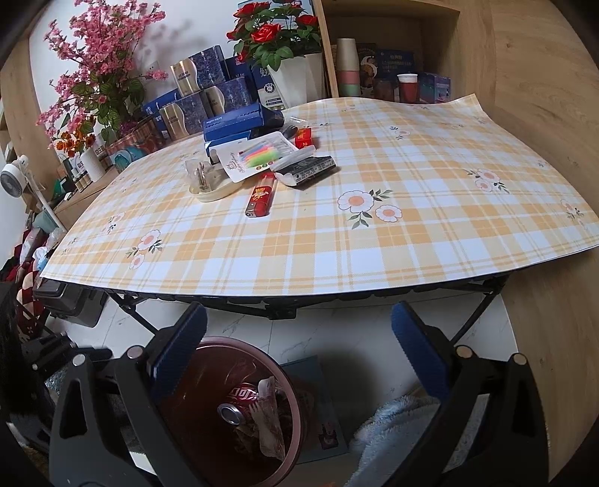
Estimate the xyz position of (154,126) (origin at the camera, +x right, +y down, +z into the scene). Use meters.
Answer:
(-0.628, -0.490, 0.760)

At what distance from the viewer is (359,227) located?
0.692 feet

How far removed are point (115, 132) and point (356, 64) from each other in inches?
46.08

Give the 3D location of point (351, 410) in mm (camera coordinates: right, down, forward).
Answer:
(133, 437, 463)

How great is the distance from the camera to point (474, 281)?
0.150 meters

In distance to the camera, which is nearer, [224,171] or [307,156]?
[307,156]

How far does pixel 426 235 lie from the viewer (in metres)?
0.188

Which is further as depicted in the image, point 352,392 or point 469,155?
point 352,392

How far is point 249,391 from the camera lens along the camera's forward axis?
0.393 m

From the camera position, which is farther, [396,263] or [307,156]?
[307,156]

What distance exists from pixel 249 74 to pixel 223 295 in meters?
0.883

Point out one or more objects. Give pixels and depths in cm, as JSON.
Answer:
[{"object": "torn packet", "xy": [305, 169], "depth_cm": 26.4}, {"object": "red lighter", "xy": [258, 199], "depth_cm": 25.7}, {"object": "worktop", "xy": [412, 225], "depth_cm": 20.0}]

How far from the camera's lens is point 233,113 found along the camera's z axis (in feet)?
1.135

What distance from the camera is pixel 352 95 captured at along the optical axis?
570 mm

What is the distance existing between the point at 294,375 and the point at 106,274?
494mm

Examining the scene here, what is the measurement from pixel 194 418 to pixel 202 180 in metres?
0.443

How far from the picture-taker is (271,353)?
0.616 m

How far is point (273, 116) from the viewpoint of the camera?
367mm
